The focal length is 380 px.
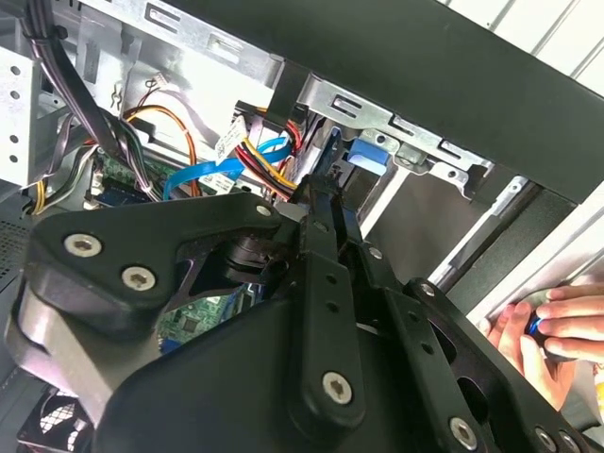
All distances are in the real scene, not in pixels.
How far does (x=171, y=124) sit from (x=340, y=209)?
22.1 cm

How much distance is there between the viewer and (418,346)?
0.08m

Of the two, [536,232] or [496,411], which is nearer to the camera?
[496,411]

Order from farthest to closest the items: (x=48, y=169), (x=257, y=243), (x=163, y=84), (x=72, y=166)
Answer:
(x=72, y=166) → (x=163, y=84) → (x=48, y=169) → (x=257, y=243)

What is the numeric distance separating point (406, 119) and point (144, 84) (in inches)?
9.40

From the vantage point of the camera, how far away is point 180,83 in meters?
0.30

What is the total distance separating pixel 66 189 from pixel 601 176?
380 mm

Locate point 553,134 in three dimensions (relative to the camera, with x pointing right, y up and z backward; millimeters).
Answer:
(93, 33, -136)

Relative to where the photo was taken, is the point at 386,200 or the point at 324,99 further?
the point at 386,200

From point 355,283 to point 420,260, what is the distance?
4.96 inches

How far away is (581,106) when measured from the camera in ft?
0.43

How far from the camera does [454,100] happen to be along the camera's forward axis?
5.18 inches

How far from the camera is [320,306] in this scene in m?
0.08

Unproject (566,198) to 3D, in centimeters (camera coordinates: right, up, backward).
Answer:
(10.7, 1.1, -14.9)

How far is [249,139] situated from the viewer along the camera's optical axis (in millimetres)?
172

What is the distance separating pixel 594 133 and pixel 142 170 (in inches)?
9.54

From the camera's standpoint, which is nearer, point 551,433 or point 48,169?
point 551,433

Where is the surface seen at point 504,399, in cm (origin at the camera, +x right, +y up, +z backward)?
(4.7, -4.1, -8.6)

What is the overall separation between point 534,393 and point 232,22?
0.449 ft

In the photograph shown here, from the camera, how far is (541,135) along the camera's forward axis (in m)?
0.14

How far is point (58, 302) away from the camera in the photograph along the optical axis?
6.5 centimetres

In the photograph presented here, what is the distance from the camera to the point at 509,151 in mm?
140

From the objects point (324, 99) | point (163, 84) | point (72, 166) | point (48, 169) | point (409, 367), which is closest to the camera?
point (409, 367)
